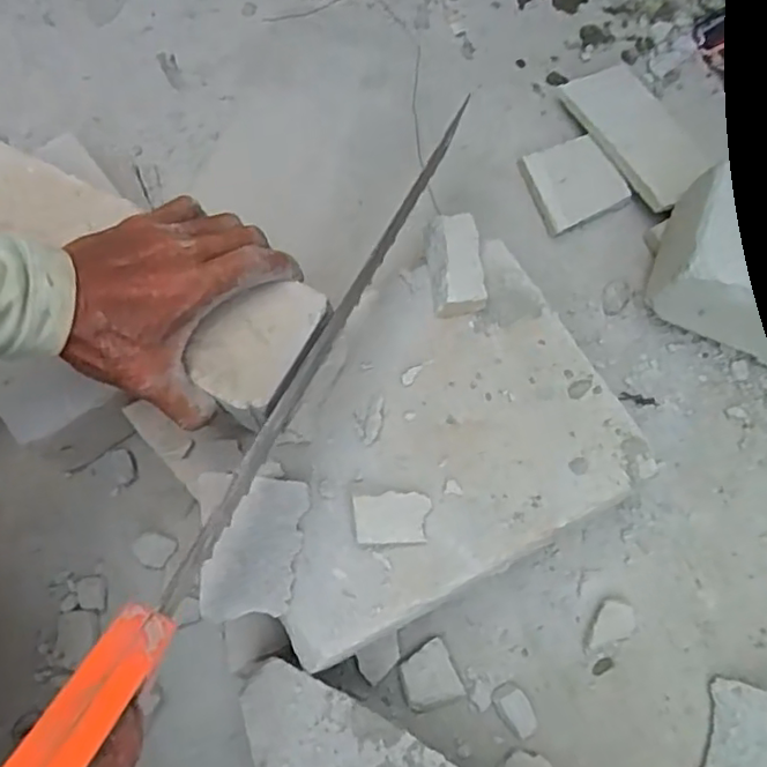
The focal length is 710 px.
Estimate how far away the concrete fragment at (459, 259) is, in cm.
47.4
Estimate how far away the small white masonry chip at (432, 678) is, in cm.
46.2
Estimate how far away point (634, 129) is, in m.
0.579
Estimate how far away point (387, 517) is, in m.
0.405
